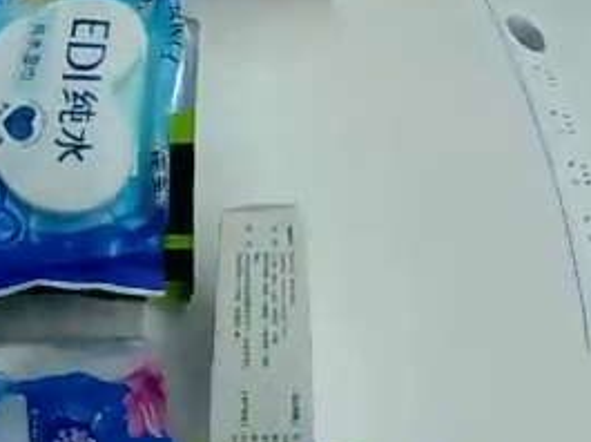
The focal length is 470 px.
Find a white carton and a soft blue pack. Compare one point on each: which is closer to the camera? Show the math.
White carton: pixel (262, 398), depth ≈ 12.0 cm
Soft blue pack: pixel (43, 190), depth ≈ 16.6 cm
Depths: 12.0 < 16.6
Answer: white carton
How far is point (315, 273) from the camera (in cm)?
21.5
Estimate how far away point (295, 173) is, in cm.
22.8
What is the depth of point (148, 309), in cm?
19.5
